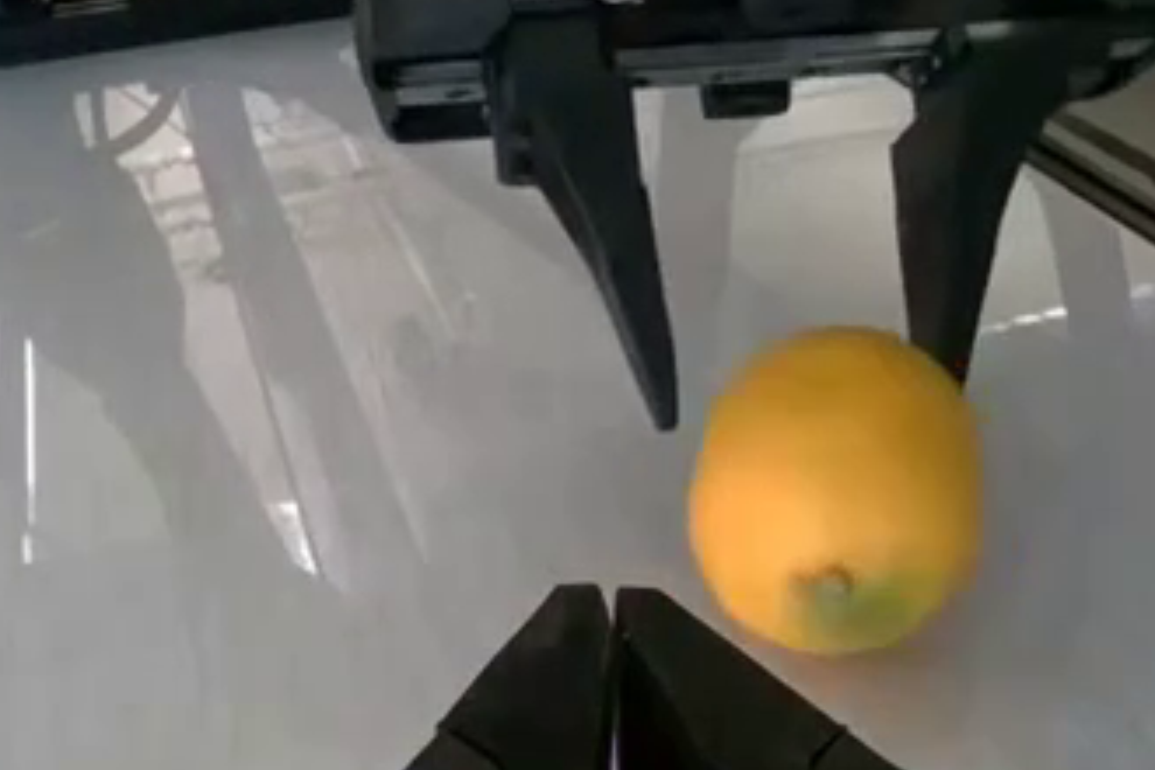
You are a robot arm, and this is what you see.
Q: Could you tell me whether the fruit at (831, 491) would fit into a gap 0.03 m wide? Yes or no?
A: no
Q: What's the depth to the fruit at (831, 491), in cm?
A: 19.8 cm
